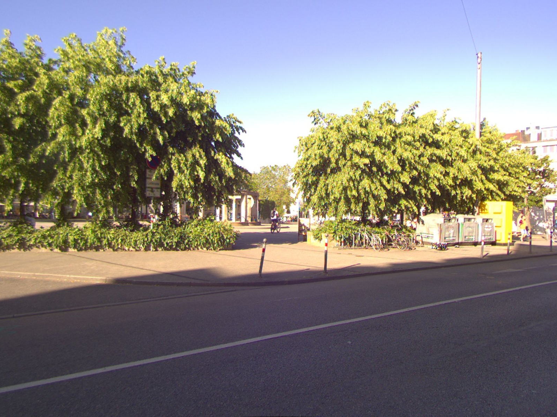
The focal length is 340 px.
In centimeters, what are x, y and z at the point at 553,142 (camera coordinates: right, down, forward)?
(5362, -1236, 6689)

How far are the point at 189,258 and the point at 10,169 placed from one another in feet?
22.0

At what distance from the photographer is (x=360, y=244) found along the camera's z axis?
16.0m

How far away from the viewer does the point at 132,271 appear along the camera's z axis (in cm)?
879

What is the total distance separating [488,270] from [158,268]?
950 cm

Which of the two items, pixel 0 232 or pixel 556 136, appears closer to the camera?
pixel 0 232

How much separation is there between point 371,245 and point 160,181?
32.9 feet

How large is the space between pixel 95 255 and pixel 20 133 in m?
4.83

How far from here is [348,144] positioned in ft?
51.0

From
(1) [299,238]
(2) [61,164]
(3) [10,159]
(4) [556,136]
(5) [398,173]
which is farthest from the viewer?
(4) [556,136]

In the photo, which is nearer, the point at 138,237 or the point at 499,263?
the point at 499,263

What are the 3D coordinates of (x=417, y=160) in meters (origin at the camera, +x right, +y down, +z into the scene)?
(6.91, -2.32, 17.06)

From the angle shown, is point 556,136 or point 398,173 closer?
point 398,173

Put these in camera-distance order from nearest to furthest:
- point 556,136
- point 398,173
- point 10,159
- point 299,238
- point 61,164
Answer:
point 10,159
point 61,164
point 398,173
point 299,238
point 556,136

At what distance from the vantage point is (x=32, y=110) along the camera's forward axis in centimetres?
1142

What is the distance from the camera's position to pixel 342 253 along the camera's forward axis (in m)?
13.0

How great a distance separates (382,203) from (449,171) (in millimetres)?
4467

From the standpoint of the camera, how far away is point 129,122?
39.6 ft

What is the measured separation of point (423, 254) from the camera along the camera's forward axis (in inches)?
534

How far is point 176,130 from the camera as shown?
15.6 metres

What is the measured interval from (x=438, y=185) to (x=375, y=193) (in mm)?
5061

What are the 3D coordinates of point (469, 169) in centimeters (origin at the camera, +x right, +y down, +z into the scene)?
(1048, -207, 1878)

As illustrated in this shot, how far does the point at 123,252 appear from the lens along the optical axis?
12.3 m
